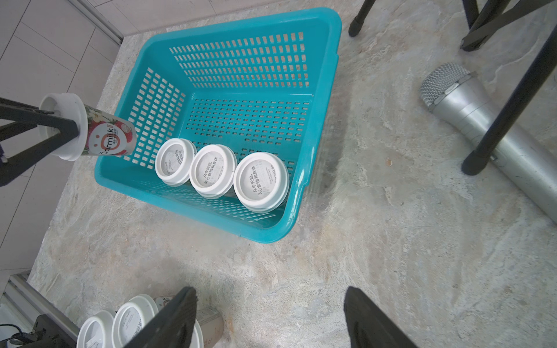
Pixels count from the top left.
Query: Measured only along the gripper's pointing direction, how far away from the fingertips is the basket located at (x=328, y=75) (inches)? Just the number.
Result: 6.9
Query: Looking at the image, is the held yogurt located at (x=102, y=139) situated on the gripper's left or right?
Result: left
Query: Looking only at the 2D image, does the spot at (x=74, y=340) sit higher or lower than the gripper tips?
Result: Lower
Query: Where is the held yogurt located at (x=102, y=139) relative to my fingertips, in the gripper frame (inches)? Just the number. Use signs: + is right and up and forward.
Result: [-8.7, 0.9, 7.3]
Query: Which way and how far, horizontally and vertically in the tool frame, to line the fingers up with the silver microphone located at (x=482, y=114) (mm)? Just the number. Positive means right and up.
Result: [227, 56]
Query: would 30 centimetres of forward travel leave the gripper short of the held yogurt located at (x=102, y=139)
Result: No
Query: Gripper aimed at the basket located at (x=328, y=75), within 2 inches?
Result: No
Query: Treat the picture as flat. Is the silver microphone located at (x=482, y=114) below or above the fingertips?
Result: Above
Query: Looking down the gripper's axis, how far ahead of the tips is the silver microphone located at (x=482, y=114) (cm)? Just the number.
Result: 15.9
